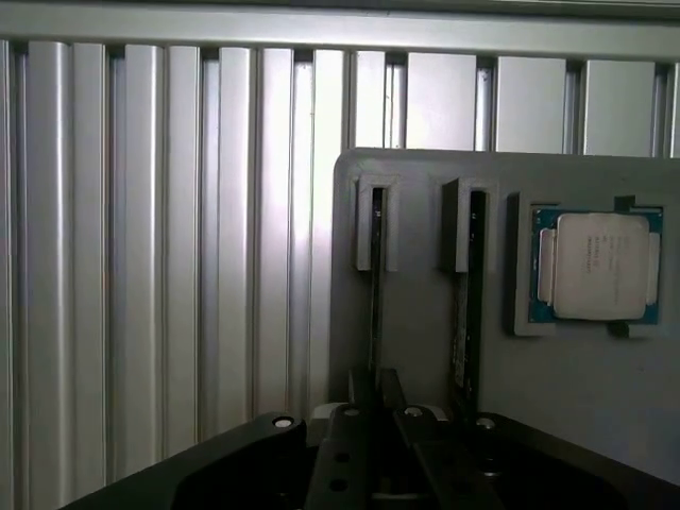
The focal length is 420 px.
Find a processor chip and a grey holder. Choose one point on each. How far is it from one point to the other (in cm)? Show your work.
Processor chip: pixel (595, 267), depth ≈ 16.3 cm
Grey holder: pixel (425, 352), depth ≈ 17.6 cm
Gap in the image plane ≈ 7.4 cm
Depth gap = 17.6 - 16.3 = 1.3 cm
Total distance = sqrt(gap in the image plane^2 + depth gap^2) = sqrt(7.4^2 + 1.3^2) = 7.5 cm
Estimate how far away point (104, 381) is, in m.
0.18
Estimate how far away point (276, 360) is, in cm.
18.3
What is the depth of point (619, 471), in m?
0.08
